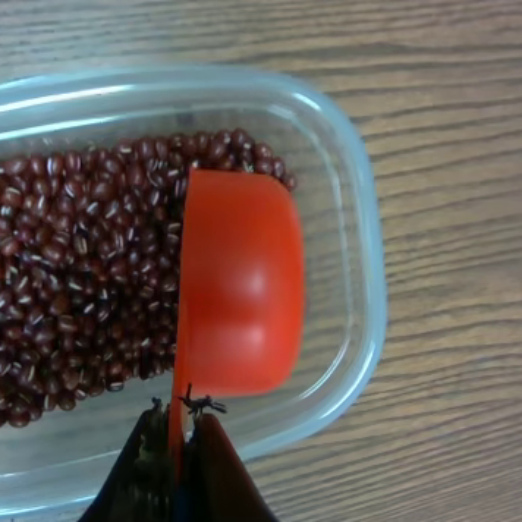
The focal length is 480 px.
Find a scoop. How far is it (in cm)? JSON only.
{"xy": [242, 292], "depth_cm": 10.6}
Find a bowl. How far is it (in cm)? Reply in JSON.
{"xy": [10, 471], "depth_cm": 20.5}
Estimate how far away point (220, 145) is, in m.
0.164
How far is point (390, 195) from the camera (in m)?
0.224
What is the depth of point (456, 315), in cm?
24.0
